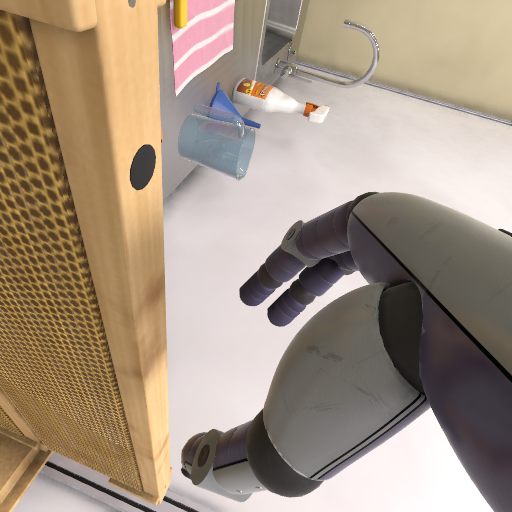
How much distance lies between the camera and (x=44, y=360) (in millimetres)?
208

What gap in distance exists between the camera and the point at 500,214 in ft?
3.497

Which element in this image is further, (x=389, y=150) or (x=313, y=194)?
(x=389, y=150)

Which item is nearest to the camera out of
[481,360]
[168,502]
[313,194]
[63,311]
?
[481,360]

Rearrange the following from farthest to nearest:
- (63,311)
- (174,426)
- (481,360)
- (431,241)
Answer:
1. (174,426)
2. (63,311)
3. (431,241)
4. (481,360)

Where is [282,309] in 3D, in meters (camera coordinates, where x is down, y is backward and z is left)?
(0.030, -0.206, -0.015)

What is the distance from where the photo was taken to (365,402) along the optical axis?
0.078 metres

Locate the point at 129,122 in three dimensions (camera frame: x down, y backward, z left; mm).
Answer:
(-35, -95, 33)

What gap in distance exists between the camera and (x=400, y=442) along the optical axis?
21.95 inches

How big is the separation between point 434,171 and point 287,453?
1.278 metres

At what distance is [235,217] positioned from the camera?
2.845 ft

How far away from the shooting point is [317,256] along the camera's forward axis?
0.550ft

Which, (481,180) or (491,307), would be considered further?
(481,180)

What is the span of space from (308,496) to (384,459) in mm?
130

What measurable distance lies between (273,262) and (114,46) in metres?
0.125

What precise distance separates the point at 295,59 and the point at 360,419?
1889 mm

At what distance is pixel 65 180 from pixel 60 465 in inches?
19.45

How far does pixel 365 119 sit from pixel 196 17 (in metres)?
0.878

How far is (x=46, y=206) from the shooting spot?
0.114 m

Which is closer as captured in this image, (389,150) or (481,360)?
(481,360)

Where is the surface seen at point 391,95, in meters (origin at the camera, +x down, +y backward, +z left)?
(-0.712, -1.623, -0.601)

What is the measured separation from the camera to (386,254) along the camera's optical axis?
0.094m

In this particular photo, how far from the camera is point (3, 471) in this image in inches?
14.75
